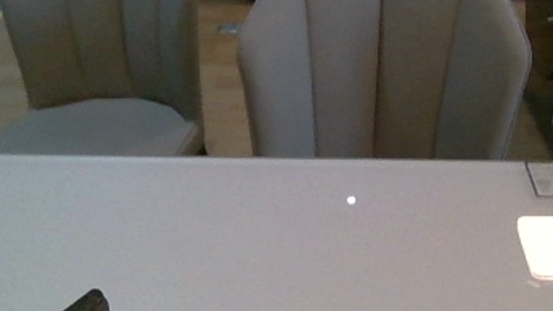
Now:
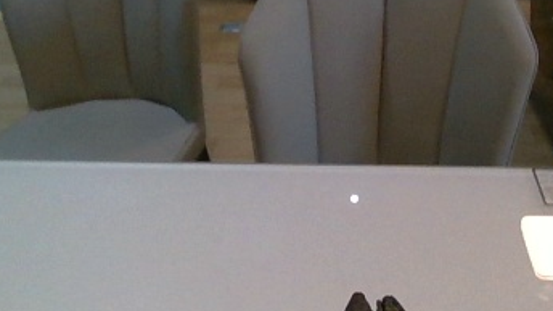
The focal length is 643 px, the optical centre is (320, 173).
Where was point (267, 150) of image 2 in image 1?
[265, 148]
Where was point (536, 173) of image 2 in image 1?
[528, 166]
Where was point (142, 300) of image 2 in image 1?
[144, 289]
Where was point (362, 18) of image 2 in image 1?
[358, 17]
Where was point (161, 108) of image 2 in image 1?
[160, 107]
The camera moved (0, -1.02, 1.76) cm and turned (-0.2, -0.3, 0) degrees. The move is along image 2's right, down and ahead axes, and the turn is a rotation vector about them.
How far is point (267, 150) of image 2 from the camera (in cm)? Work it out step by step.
Same point in image 1: (265, 148)
Lens distortion: small
With the camera's turn undone = (265, 148) rotated by (0.2, 0.3, 0) degrees = (268, 146)
Parallax in y = 146 − 150 = -4 px, too small to triangulate
Estimated depth ≈ 105.8 cm
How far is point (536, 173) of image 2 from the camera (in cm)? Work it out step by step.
Same point in image 1: (528, 166)
Lens distortion: small
With the camera's turn undone = (528, 166) rotated by (0.2, 0.3, 0) degrees = (532, 164)
Parallax in y = 164 − 173 = -9 px, too small to triangulate
Estimated depth ≈ 78.4 cm
